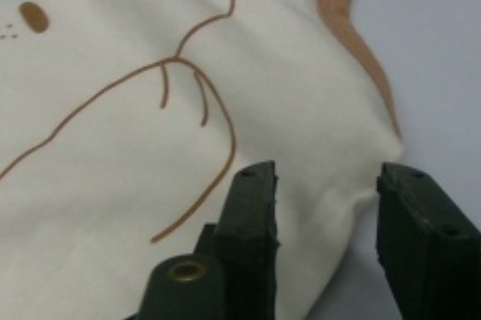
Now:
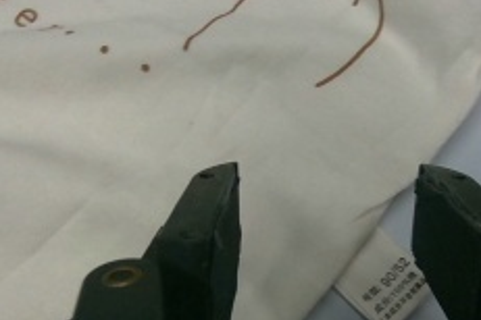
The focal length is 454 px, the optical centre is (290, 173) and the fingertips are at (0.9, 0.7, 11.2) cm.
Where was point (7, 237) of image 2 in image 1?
out of view
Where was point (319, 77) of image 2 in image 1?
[156, 230]
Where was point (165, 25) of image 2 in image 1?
out of view
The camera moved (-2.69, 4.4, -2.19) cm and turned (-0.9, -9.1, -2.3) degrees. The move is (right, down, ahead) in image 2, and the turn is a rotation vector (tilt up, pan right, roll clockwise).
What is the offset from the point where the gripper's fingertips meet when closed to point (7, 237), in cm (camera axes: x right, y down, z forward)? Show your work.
In image 1: out of view, so can't triangulate
Depth ≈ 12.9 cm
Right of the camera = (x − centre x) × depth ÷ focal length = (7 − 290) × 12.9 ÷ 454 = -8.0 cm
Down from the camera = (y − centre y) × depth ÷ focal length = (237 − 173) × 12.9 ÷ 454 = 1.8 cm
Offset = (right, down, depth) − fingertips = (-8.0, 1.8, 12.9) − (0.9, 0.7, 11.2) = (-8.9, 1.1, 1.7) cm
Between the fingers? no
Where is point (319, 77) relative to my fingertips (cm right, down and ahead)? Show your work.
In image 1: (156, 230)
Lens distortion: small
Without the rotation = (156, 230) rotated by (0.9, 9.1, 2.3) degrees = (230, 217)
Parallax in y = 217 − 77 = 140 px
Pixels from centre = 217 − 173 = 44 px
Depth = (focal length × move down − pixels from centre × move ahead) ÷ parallax = (454 × 4.4 − 44 × (-2.19)) ÷ 140 = (1997.6 − (-96.36)) ÷ 140 = 2093.96 ÷ 140 = 15.0 cm
Right of the camera = (x − centre x) × depth ÷ focal length = (319 − 290) × 15.0 ÷ 454 = 1.0 cm
Down from the camera = (y − centre y) × depth ÷ focal length = (77 − 173) × 15.0 ÷ 454 = -3.2 cm
Offset = (right, down, depth) − fingertips = (1.0, -3.2, 15.0) − (0.9, 0.7, 11.2) = (0.1, -3.9, 3.8) cm
Between the fingers? no
